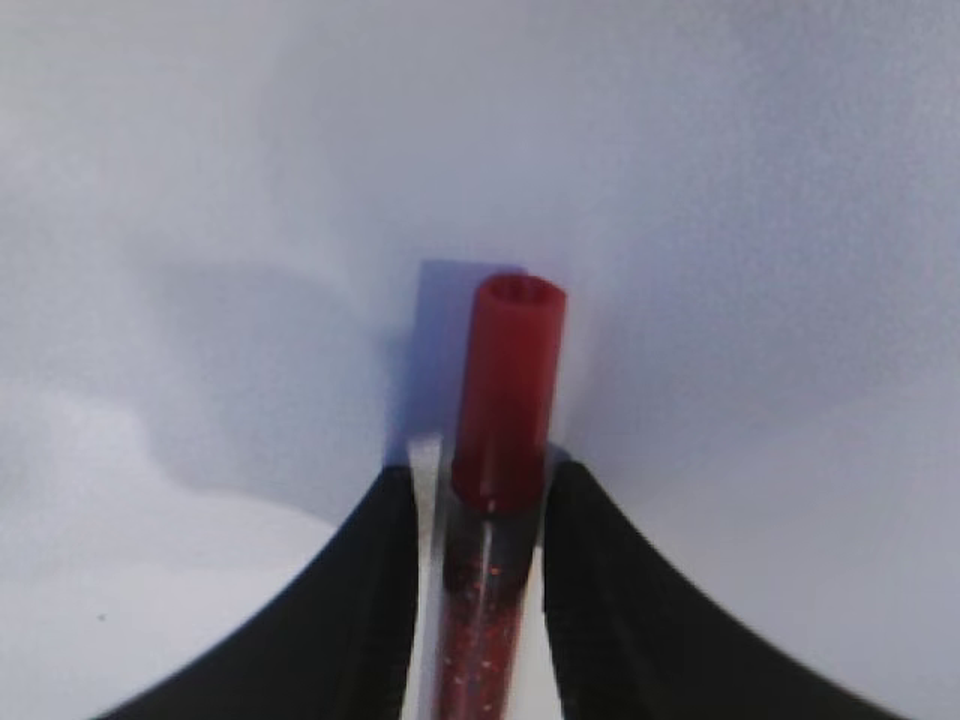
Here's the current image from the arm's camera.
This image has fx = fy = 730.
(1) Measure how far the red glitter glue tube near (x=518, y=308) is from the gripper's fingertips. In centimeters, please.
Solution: 4.1 centimeters
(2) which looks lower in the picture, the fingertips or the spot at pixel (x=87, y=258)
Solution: the fingertips
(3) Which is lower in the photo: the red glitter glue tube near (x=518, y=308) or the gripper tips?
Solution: the gripper tips
